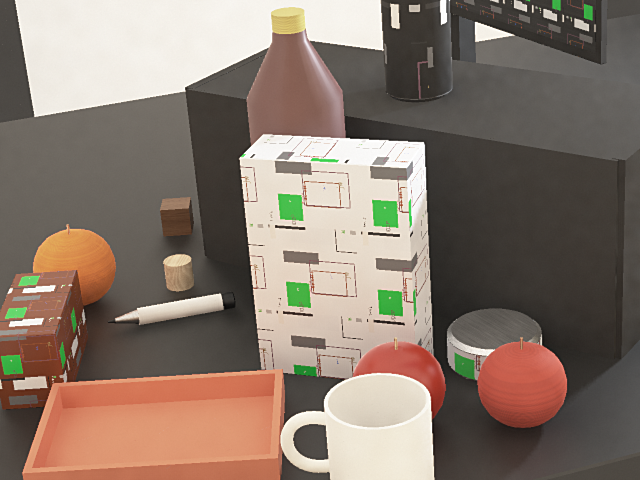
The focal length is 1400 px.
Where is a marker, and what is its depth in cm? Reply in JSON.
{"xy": [178, 309], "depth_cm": 139.0}
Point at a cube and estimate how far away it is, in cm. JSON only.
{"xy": [177, 216], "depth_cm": 157.2}
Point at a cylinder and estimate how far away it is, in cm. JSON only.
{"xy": [179, 272], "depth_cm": 144.5}
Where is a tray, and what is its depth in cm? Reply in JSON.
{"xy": [162, 429], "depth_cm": 120.8}
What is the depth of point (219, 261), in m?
1.512
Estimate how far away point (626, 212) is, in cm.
120.7
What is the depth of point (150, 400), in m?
1.248
